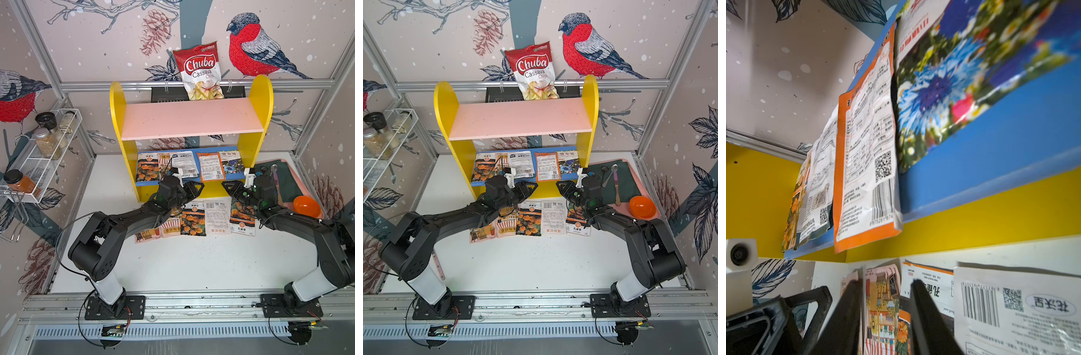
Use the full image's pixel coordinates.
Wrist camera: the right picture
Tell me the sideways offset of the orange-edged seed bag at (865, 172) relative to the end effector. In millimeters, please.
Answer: left 14 mm
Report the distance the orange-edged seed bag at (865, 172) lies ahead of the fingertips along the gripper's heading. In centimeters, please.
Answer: 6.9 cm
